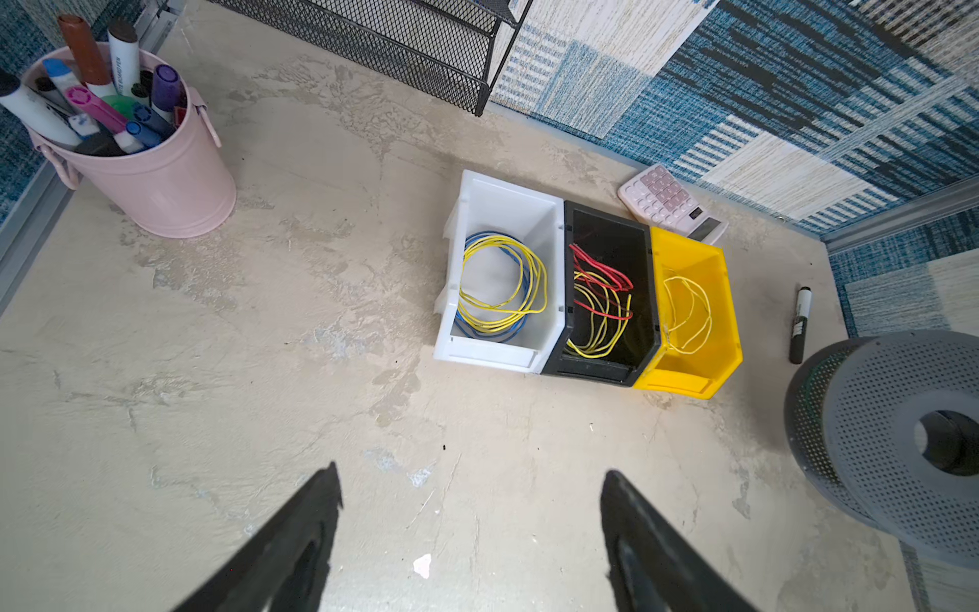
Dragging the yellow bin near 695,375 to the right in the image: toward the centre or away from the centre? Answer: away from the centre
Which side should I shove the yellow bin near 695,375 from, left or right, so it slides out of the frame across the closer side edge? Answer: left
